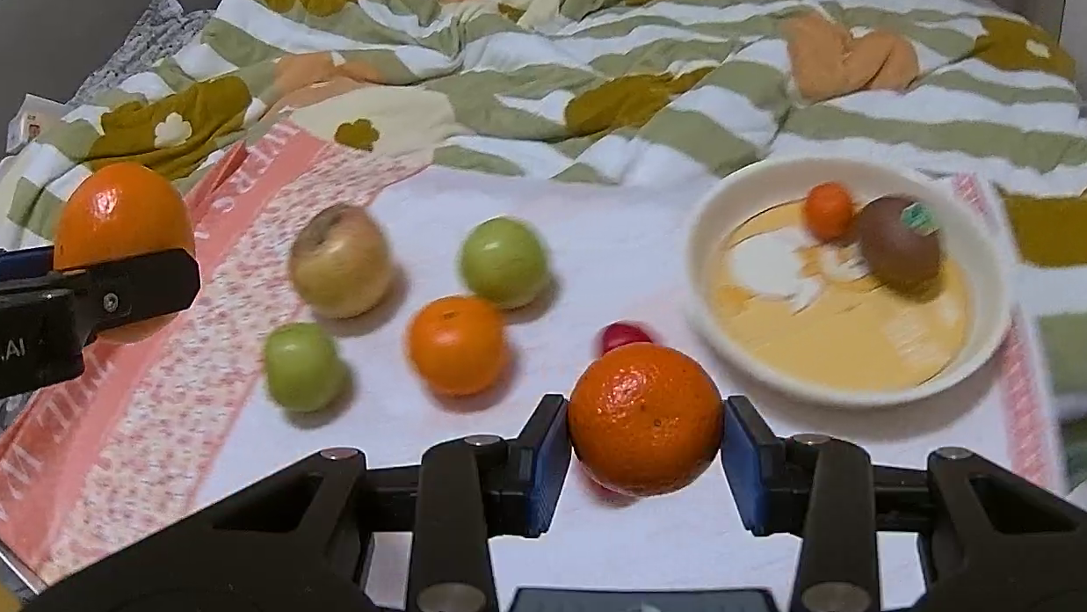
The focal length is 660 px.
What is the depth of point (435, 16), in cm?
110.0
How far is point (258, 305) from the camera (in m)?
0.416
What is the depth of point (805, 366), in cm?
34.9
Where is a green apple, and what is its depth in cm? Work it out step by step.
Location: (502, 256)
Endpoints: (472, 231), (537, 296)
Size in the image = sqrt((537 - 472)^2 + (296 - 231)^2) = 92 px
Real size: about 5.5 cm
Distance = focal length * real size / size in the image = 660 * 5.5 / 92 = 39.5 cm
